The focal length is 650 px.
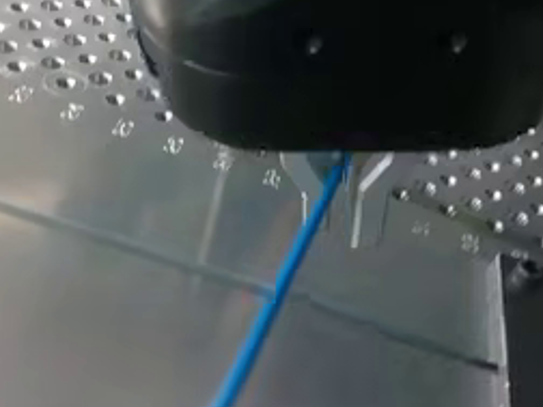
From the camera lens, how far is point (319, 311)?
0.685 feet

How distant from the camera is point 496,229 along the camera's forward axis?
25.9 cm

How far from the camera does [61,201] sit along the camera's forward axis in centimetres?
21.7

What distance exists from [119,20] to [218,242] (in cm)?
14.2

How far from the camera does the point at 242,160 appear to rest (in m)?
0.254

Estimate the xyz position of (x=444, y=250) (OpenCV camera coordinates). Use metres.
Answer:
(0.065, 0.018, 0.243)

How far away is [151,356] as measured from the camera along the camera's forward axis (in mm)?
184

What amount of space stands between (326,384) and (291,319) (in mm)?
24

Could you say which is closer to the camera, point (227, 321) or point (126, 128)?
point (227, 321)

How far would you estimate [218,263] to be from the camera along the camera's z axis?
21.3 cm

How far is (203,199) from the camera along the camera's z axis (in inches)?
9.18

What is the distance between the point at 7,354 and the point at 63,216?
0.172 ft

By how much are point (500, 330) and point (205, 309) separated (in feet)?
0.323

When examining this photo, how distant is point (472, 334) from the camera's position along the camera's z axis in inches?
8.53

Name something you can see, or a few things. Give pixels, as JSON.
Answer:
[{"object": "blue cable", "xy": [274, 296]}]

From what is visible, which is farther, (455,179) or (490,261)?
(455,179)

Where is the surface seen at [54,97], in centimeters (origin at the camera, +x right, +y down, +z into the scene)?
(-8.3, -4.0, 25.4)

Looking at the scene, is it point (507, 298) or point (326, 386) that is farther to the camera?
point (507, 298)
